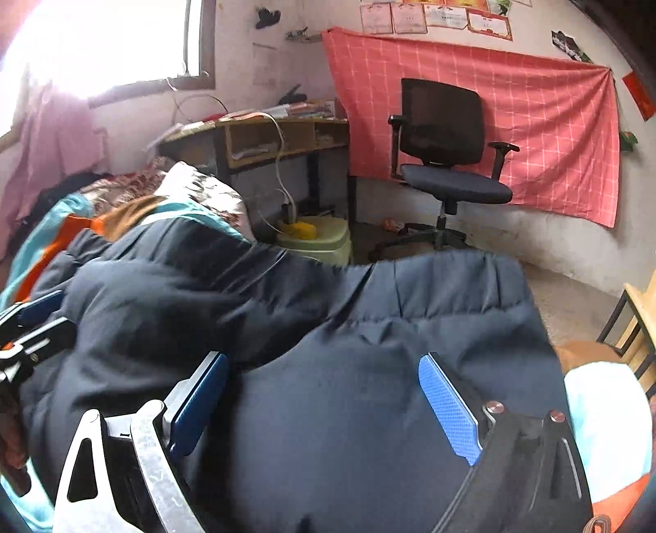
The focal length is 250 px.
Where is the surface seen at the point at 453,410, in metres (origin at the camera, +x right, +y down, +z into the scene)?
(0.046, 0.044, 0.072)

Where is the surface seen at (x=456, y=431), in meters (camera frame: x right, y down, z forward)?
(0.045, 0.050, 0.066)

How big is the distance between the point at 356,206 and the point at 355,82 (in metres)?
0.860

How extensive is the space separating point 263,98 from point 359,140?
617 mm

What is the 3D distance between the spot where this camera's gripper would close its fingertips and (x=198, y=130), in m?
0.734

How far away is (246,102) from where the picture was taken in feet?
3.261

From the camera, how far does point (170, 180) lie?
21.36 inches

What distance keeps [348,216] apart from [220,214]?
134.3 centimetres

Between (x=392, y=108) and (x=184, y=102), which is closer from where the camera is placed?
(x=184, y=102)

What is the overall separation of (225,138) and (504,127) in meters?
1.397

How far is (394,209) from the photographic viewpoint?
1570 mm

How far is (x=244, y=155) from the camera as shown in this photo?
700mm

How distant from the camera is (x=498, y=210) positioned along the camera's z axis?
1212mm

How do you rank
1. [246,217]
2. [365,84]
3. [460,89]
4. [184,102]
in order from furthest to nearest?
[365,84], [460,89], [184,102], [246,217]

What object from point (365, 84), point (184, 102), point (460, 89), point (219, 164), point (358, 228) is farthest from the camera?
point (358, 228)

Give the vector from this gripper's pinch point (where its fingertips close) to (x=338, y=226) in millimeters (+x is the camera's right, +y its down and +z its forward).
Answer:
(52, -241, 734)

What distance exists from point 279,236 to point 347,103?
3.458 feet

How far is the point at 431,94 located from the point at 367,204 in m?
0.876

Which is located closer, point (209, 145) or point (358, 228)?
point (209, 145)

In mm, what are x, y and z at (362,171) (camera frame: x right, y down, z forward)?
(240, -697, 1425)

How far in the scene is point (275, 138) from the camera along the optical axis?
2.568 ft

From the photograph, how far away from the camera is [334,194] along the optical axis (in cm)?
170.5

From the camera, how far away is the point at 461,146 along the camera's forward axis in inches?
39.54

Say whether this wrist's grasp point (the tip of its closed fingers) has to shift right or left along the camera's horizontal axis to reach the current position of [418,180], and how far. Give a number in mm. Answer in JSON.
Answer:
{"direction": "right", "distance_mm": 365}

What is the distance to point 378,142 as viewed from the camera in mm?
1301

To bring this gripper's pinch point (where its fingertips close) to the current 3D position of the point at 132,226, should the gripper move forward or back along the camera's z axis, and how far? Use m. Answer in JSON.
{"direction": "forward", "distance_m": 0.208}
